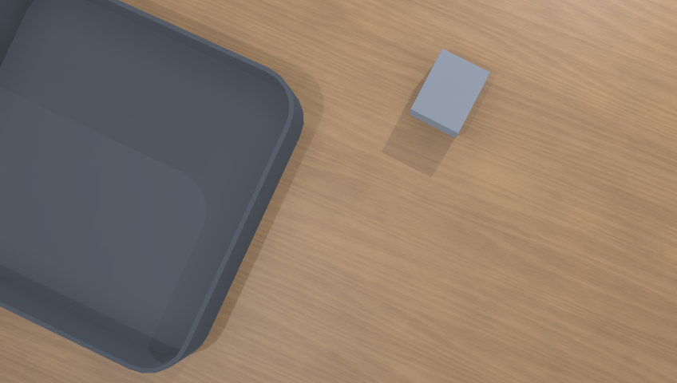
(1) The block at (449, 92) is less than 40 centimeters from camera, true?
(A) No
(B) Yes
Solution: (A)
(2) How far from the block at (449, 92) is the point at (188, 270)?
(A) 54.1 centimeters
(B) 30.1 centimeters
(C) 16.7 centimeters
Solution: (B)
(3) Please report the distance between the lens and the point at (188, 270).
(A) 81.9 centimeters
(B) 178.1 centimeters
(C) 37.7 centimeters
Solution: (A)
